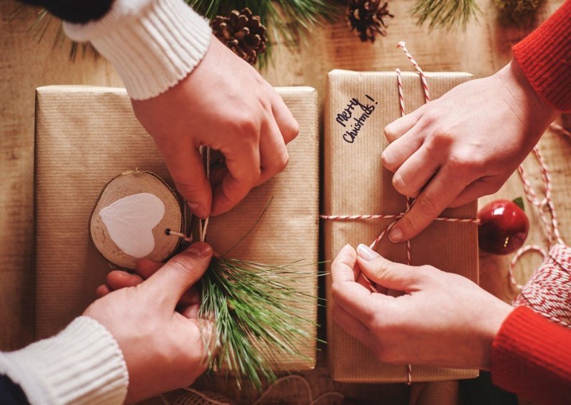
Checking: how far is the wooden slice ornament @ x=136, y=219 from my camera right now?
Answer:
0.522 metres
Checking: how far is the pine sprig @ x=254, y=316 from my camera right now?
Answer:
0.515 metres
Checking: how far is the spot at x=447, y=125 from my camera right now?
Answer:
0.530 metres
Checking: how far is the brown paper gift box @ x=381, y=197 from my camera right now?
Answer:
0.563 metres
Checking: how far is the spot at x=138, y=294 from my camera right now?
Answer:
0.494 metres
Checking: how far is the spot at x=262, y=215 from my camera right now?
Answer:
0.558 metres
